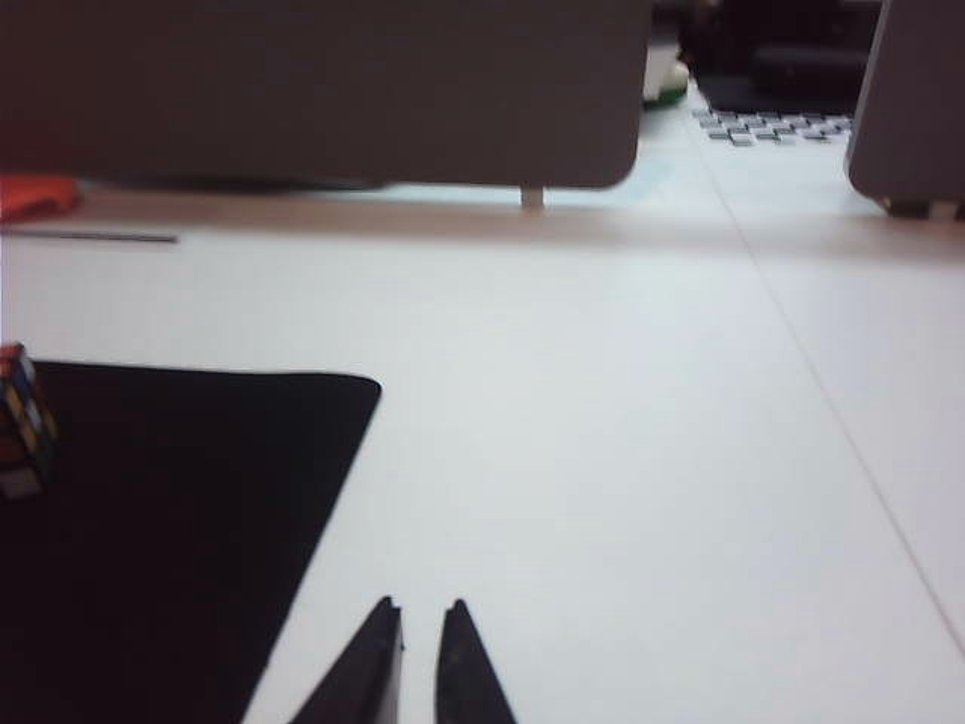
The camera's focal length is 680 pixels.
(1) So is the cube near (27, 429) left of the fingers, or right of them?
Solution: My answer: left.
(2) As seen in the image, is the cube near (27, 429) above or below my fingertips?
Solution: In the image, the cube near (27, 429) is above the fingertips.
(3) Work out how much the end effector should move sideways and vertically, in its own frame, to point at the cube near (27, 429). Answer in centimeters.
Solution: Move the gripper 22.1 centimetres left and 12.2 centimetres down.
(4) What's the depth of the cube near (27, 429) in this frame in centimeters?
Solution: 33.5 centimetres from the camera.
